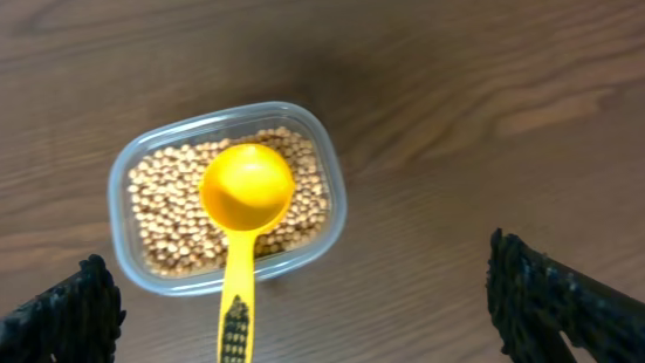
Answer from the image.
### Please say distance from gripper finger tip until the yellow scoop.
roughly 185 millimetres

### Relative to my gripper, is the bowl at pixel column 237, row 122 on the left or the right?
The bowl? left.

### What's the approach distance from the fingertips to the bowl?
Approximately 190 millimetres.

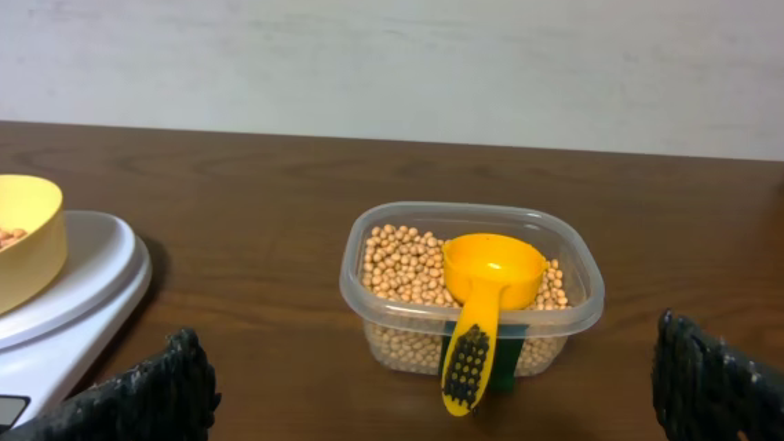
### Please say distance from gripper finger tip until the yellow scoop.
roughly 214 millimetres

### Relative to my gripper, is the yellow bowl at pixel column 21, row 197 on the left or the right?
The yellow bowl at pixel column 21, row 197? left.

### What's the approach distance from the fingertips to the yellow bowl at pixel column 21, row 197?
Approximately 210 millimetres.

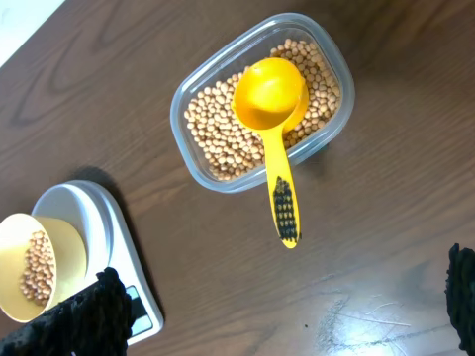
### Please say distance from gripper finger tip until the yellow bowl at pixel column 16, row 228.
roughly 419 millimetres

### Relative to my gripper, is the scale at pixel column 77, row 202 on the left or the right?
The scale? left.

### What's the approach distance from the fingertips to the yellow scoop?
Approximately 215 millimetres.

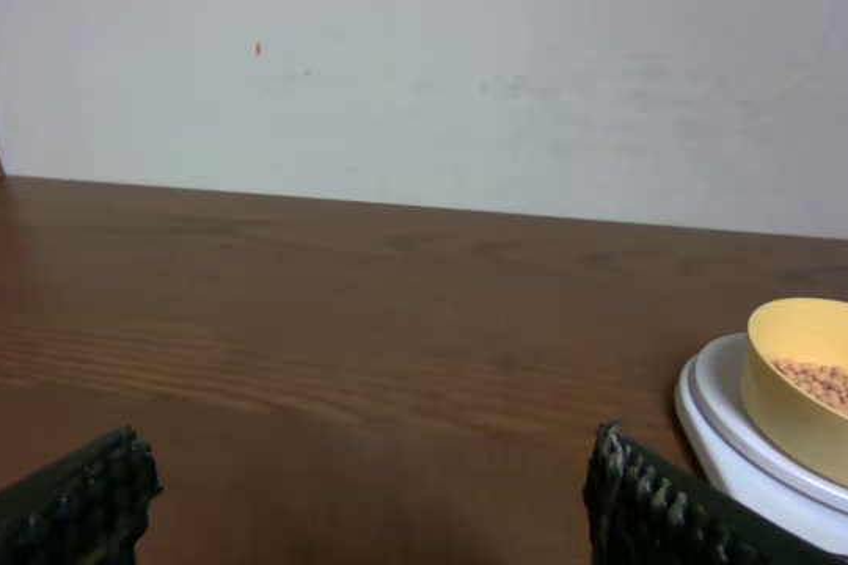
### Please say distance from gripper finger tip until the yellow bowl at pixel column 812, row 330.
roughly 336 millimetres

### Relative to my gripper, is the scale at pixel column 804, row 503 on the left or the right?
The scale? right.

### What's the approach distance from the fingertips to the scale?
Approximately 106 millimetres.

